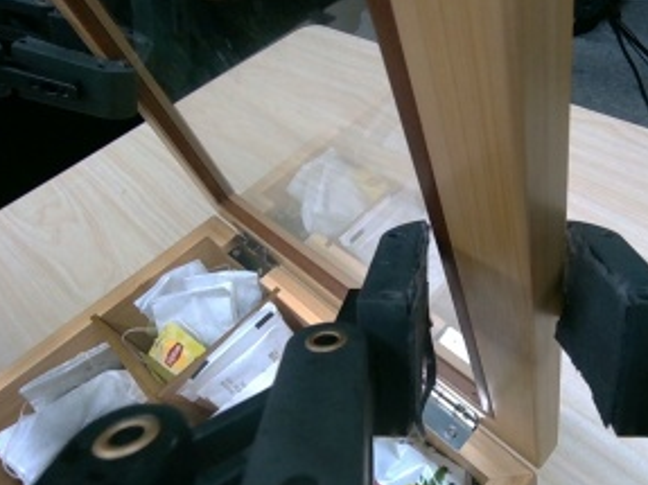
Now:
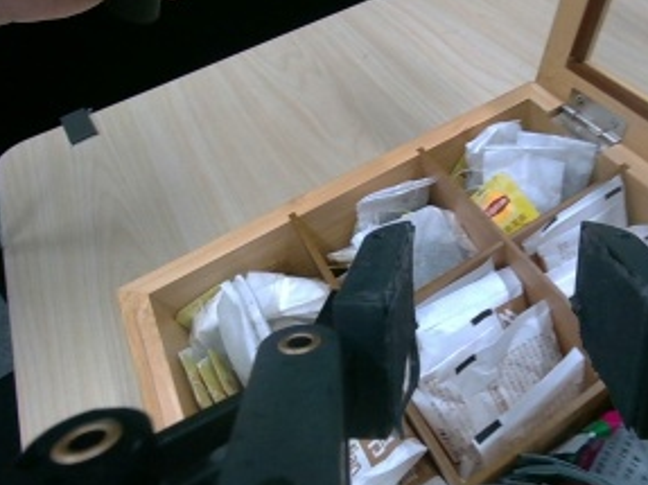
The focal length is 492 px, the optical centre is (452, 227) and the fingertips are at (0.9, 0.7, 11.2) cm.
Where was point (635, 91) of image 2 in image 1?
[267, 224]
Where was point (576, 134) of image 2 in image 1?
[246, 264]
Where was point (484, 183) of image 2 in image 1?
[158, 335]
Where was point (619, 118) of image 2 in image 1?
[269, 245]
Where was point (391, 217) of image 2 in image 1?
[64, 392]
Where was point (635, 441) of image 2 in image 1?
out of view
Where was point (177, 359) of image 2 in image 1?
out of view
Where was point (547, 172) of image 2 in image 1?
[215, 309]
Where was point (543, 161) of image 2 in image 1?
[209, 300]
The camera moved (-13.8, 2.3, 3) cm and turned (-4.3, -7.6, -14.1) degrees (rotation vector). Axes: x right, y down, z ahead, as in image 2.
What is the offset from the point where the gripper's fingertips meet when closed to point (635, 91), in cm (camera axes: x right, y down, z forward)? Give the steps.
Same point in image 1: (267, 224)
Lens distortion: small
Without the rotation = (267, 224) rotated by (4.3, 7.6, 14.1) degrees = (347, 152)
Parallax in x = 347 − 635 = -288 px
Pixels from centre = 347 − 452 = -105 px
Depth = (focal length × move right − pixels from centre × move ahead) ÷ parallax = (492 × (-13.8) − (-105) × 3) ÷ (-288) = (-6789.6 − (-315)) ÷ (-288) = -6474.6 ÷ (-288) = 22.5 cm
Right of the camera = (x − centre x) × depth ÷ focal length = (635 − 452) × 22.5 ÷ 492 = 8.4 cm
Down from the camera = (y − centre y) × depth ÷ focal length = (91 − 227) × 22.5 ÷ 492 = -6.2 cm
From the fingertips = (right, down, depth) − fingertips = (8.4, -6.2, 22.5) − (0.9, 0.7, 11.2) = (7.5, -6.9, 11.3) cm
Is that point where the fingertips would close? no
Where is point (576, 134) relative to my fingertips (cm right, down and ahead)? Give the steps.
Same point in image 1: (246, 264)
Lens distortion: small
Without the rotation = (246, 264) rotated by (4.3, 7.6, 14.1) degrees = (320, 185)
Parallax in x = 320 − 576 = -256 px
Pixels from centre = 320 − 452 = -132 px
Depth = (focal length × move right − pixels from centre × move ahead) ÷ parallax = (492 × (-13.8) − (-132) × 3) ÷ (-256) = (-6789.6 − (-396)) ÷ (-256) = -6393.6 ÷ (-256) = 25.0 cm
Right of the camera = (x − centre x) × depth ÷ focal length = (576 − 452) × 25.0 ÷ 492 = 6.3 cm
Down from the camera = (y − centre y) × depth ÷ focal length = (134 − 227) × 25.0 ÷ 492 = -4.7 cm
From the fingertips = (right, down, depth) − fingertips = (6.3, -4.7, 25.0) − (0.9, 0.7, 11.2) = (5.4, -5.4, 13.8) cm
Is that point where the fingertips would close? no
